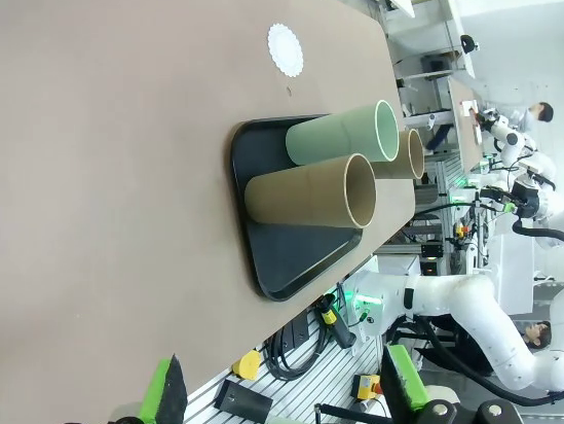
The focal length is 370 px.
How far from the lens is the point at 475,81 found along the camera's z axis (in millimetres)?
4513

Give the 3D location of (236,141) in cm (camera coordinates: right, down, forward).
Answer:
(-5.9, -9.2, 48.1)

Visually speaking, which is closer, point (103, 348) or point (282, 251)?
point (103, 348)

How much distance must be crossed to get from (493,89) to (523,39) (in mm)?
866

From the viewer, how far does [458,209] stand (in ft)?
7.64

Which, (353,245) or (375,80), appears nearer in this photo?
(353,245)

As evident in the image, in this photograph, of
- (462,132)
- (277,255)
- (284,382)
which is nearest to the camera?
(277,255)

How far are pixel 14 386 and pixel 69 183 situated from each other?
197 mm

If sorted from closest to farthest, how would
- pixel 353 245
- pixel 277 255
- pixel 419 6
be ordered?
pixel 277 255 → pixel 353 245 → pixel 419 6

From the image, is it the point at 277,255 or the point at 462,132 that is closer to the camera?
the point at 277,255

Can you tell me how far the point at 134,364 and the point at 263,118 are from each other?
0.36 m

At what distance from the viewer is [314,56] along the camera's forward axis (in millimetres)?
672

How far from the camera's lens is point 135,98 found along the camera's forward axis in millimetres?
371

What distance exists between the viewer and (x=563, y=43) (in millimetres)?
3536

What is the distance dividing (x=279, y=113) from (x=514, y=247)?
231.3 centimetres

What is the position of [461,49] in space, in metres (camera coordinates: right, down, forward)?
(1.664, -1.499, 2.951)

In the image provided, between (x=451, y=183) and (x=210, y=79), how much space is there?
7.613 feet

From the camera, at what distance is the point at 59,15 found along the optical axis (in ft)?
0.96

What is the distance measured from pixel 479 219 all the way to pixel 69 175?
284.9cm

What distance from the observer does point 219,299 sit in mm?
455

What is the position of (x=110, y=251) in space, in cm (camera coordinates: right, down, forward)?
(-17.0, 3.8, 34.3)

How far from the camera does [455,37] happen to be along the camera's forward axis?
10.199 ft

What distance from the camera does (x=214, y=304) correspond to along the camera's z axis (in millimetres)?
449
